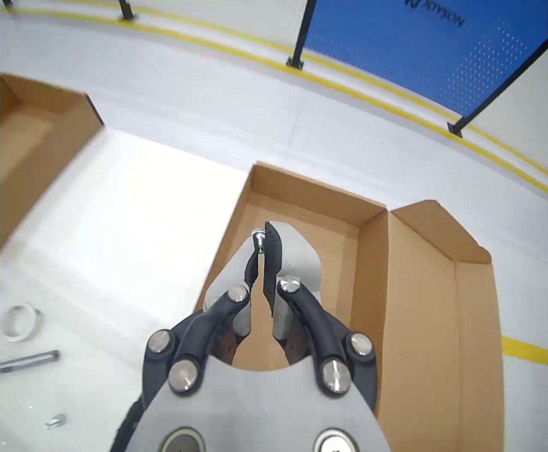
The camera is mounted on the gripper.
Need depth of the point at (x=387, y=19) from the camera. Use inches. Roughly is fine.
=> 43 in
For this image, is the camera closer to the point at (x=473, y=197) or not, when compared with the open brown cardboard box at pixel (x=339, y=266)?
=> no
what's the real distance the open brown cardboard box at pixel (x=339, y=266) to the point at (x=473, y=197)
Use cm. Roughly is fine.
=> 173 cm
